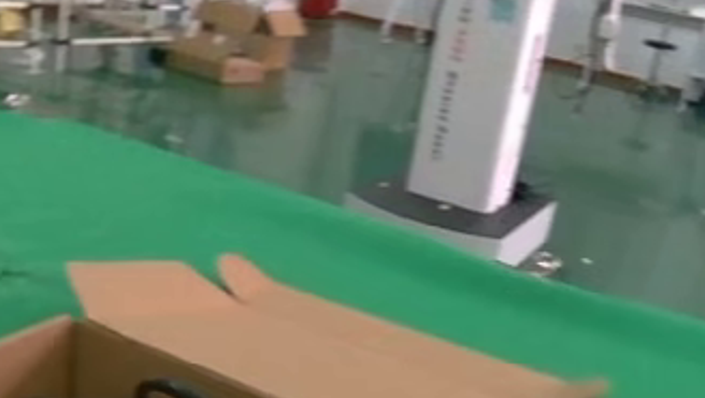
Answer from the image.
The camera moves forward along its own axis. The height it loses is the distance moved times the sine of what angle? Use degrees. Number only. 19
